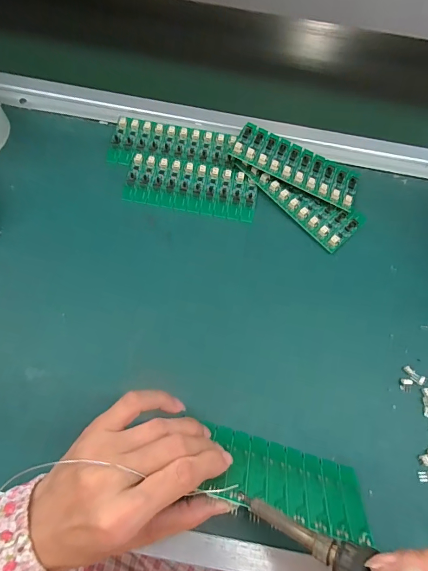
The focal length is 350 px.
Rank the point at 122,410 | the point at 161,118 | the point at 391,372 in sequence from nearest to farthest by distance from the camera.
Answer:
the point at 122,410 < the point at 391,372 < the point at 161,118

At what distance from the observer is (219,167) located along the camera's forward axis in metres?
0.378

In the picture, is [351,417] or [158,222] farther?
[158,222]

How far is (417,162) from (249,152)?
206mm

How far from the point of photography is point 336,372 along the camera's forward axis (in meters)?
0.305

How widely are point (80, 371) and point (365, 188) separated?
33.9cm

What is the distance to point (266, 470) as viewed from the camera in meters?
0.248

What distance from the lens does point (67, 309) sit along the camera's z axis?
1.028 feet

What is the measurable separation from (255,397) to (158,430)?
0.326 ft

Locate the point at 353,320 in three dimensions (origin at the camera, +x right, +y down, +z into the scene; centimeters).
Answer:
(12.7, 3.2, 32.0)

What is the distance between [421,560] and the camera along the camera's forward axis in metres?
0.155

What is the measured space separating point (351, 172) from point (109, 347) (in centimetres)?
31.0

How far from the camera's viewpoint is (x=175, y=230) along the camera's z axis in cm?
35.1

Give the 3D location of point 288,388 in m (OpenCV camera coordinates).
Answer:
(0.064, 0.089, 0.300)

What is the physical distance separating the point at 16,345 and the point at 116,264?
0.110 meters

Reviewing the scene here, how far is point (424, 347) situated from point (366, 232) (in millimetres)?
124

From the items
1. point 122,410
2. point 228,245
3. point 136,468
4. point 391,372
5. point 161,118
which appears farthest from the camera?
point 161,118

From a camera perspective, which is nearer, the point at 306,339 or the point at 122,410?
the point at 122,410

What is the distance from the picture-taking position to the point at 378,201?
1.231ft

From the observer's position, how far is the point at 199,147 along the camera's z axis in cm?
39.0

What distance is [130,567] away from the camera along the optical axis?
369 millimetres

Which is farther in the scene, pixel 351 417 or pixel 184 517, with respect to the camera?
pixel 351 417

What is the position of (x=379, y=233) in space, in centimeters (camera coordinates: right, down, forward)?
(17.1, -5.4, 36.1)
